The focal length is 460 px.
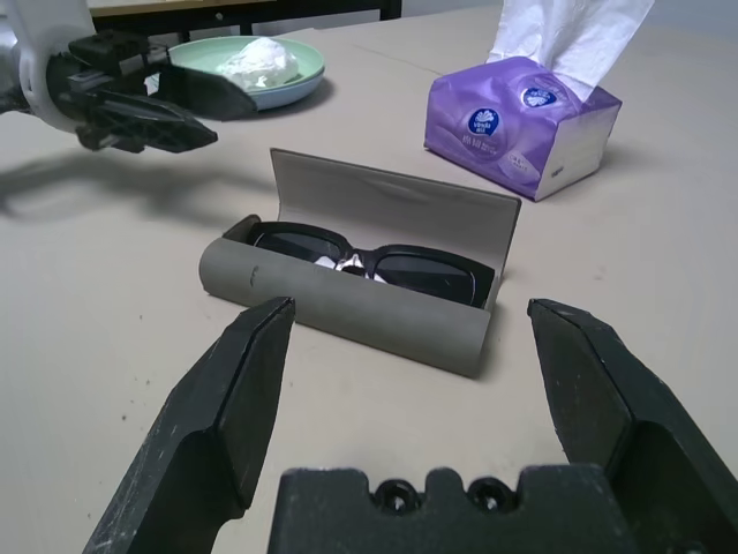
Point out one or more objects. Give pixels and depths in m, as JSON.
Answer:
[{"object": "black sunglasses", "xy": [366, 262], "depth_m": 0.237}]

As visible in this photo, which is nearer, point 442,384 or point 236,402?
point 236,402

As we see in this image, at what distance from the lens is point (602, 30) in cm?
32.2

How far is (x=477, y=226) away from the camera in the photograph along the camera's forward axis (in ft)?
0.856

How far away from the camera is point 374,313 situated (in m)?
0.215

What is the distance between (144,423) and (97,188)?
22.2cm

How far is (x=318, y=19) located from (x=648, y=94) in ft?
4.266

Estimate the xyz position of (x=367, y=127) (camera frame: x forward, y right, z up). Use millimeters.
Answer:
(443, 5, 145)

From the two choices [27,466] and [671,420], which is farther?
[27,466]

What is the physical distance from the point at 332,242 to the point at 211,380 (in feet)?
0.553

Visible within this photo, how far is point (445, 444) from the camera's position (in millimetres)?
183

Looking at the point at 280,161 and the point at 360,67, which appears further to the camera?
the point at 360,67

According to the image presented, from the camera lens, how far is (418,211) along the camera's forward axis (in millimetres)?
275

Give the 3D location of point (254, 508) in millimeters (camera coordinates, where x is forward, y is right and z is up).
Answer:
(161, -38, -83)

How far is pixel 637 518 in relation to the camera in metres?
0.077

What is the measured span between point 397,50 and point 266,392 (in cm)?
69.7

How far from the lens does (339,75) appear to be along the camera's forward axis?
1.892 feet

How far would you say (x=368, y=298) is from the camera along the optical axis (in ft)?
0.705
